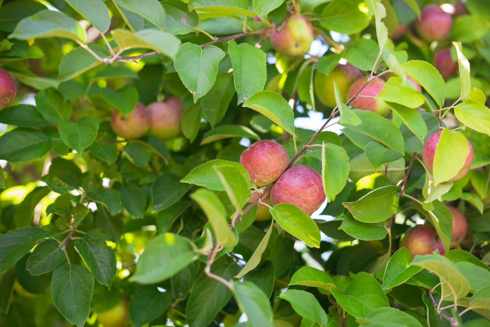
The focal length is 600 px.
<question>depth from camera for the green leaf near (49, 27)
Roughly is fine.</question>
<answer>around 66 cm</answer>
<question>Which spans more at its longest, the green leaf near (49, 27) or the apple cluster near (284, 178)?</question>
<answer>the apple cluster</answer>
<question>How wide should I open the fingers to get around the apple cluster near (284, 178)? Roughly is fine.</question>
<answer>around 9 cm</answer>
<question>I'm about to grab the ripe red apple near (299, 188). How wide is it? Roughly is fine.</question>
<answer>around 7 cm</answer>
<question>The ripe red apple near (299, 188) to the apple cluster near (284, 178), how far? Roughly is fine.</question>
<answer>around 3 cm</answer>
